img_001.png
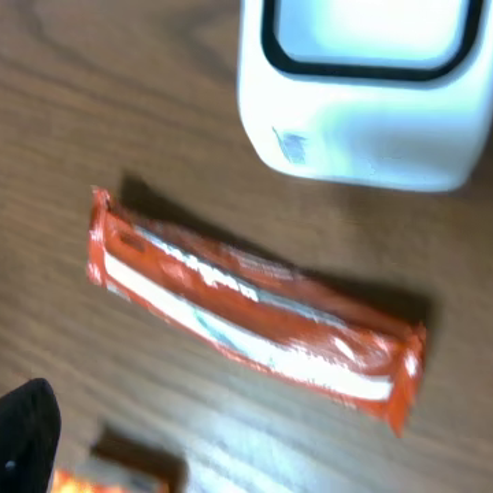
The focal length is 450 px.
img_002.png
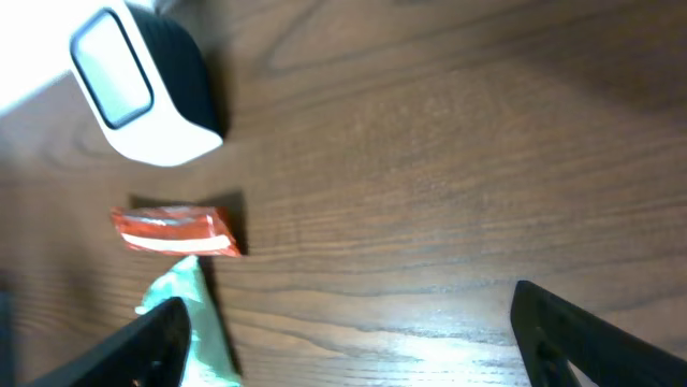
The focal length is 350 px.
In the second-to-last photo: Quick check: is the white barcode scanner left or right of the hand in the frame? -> right
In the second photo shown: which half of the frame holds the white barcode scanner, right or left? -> left
